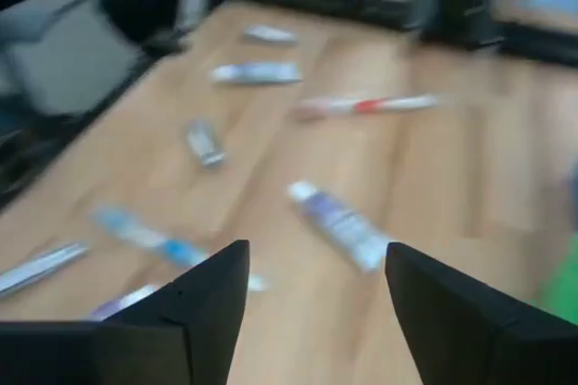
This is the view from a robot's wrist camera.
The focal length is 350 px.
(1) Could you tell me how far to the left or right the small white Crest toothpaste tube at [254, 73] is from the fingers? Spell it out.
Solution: left: six centimetres
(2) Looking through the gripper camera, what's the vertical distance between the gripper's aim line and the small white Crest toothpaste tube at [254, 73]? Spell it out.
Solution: up: four centimetres
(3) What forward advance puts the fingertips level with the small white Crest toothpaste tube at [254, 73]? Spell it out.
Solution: thirty-five centimetres
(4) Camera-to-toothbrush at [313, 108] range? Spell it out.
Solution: forty centimetres
